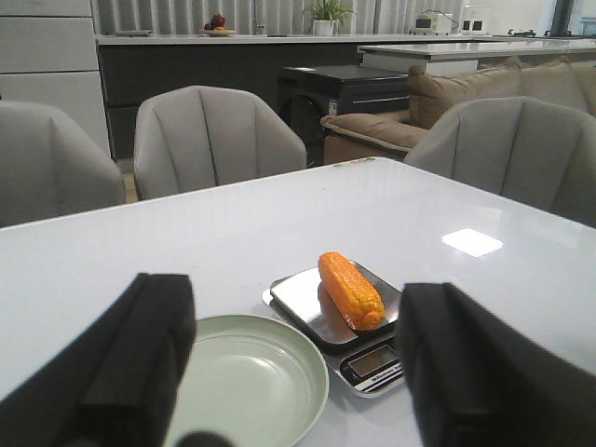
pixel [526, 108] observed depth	46.9 in
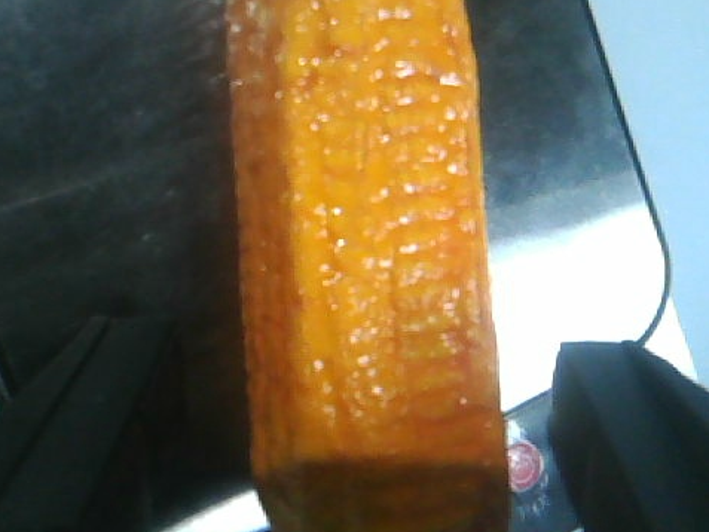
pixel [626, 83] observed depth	8.0 in
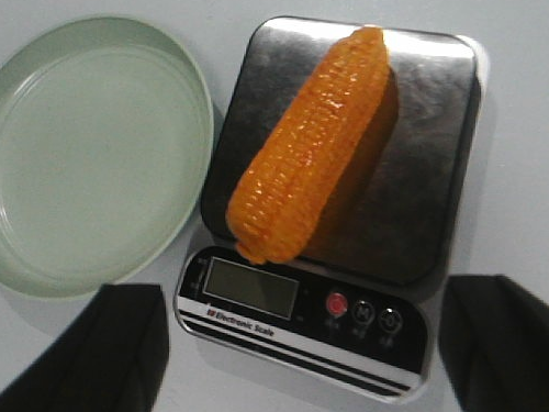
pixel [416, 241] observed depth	10.9 in
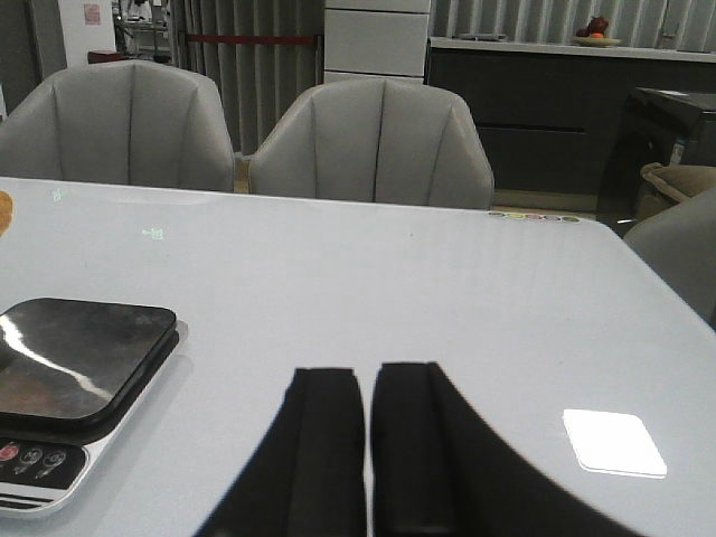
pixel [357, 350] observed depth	19.2 in
